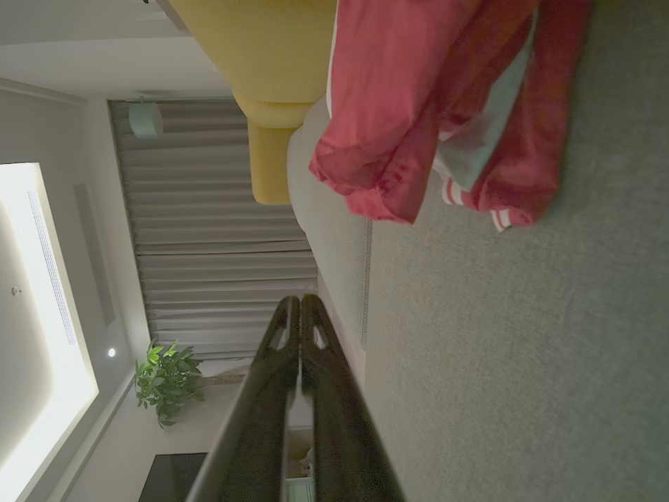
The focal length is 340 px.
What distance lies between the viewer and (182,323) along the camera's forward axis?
3868 millimetres

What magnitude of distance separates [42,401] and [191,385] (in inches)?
50.08

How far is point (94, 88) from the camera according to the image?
2.60 m

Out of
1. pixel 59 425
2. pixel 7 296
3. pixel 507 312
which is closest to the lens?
pixel 507 312

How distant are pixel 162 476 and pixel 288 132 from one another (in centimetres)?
290.6

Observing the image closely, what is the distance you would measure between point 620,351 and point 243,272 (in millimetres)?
3870

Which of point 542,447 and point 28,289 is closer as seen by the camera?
point 542,447

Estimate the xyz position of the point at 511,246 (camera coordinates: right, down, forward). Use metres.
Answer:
(0.082, -0.002, 0.169)

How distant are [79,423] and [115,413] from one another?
1.249 feet

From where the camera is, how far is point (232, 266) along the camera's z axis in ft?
12.40

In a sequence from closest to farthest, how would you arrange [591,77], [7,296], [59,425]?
1. [591,77]
2. [7,296]
3. [59,425]

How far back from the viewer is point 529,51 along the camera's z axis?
142mm

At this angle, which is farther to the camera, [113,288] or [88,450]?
[113,288]

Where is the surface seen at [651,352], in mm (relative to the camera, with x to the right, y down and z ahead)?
(98, 32, 111)

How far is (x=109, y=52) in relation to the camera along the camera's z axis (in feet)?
5.50

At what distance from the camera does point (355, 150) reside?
5.22 inches

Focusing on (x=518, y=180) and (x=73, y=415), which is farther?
(x=73, y=415)

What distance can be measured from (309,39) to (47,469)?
138.27 inches

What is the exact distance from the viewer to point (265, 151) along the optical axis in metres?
2.68

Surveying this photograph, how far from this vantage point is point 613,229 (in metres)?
0.12

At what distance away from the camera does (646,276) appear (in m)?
0.11

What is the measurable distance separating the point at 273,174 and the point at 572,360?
2.78 metres

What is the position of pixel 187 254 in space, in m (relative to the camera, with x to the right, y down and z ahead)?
(-1.622, 0.031, 3.669)
